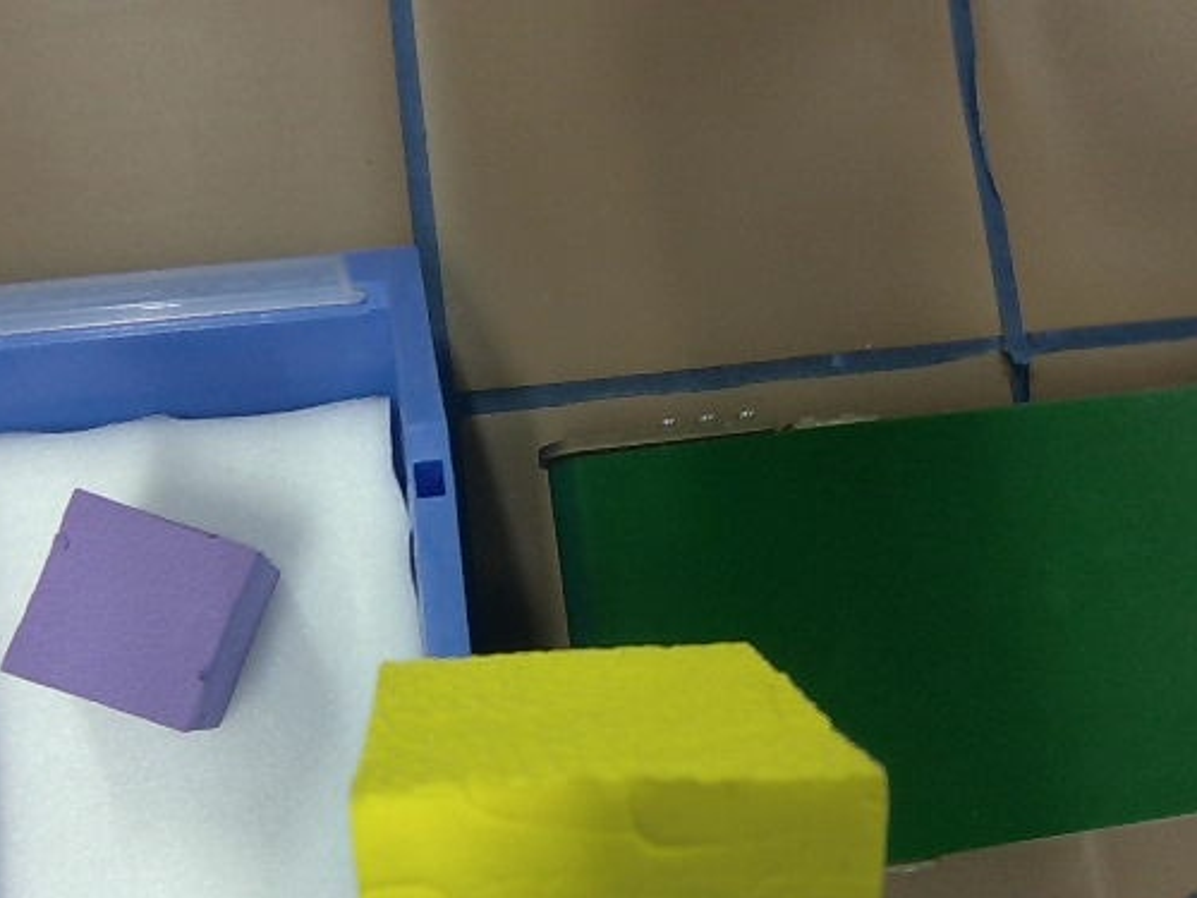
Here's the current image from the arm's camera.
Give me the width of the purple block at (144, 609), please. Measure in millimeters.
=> About 65 mm across.
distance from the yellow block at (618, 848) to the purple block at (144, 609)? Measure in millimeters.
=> Roughly 247 mm in a straight line.
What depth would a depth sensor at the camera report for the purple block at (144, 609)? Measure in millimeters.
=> It's roughly 334 mm from the lens.
